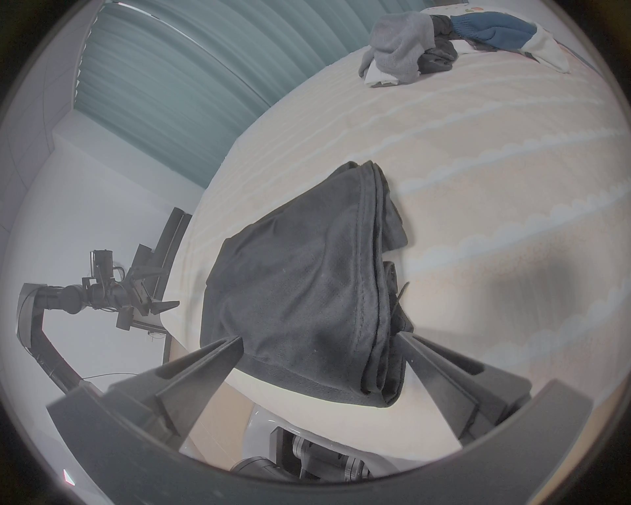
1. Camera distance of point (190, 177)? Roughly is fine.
194 cm.
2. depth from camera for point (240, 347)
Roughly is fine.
9 cm.
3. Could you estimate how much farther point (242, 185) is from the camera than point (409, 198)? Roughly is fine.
31 cm.
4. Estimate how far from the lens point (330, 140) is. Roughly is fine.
26 cm.
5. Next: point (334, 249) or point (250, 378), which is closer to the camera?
Point (334, 249).
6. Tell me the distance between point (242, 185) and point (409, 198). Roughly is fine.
45 cm.
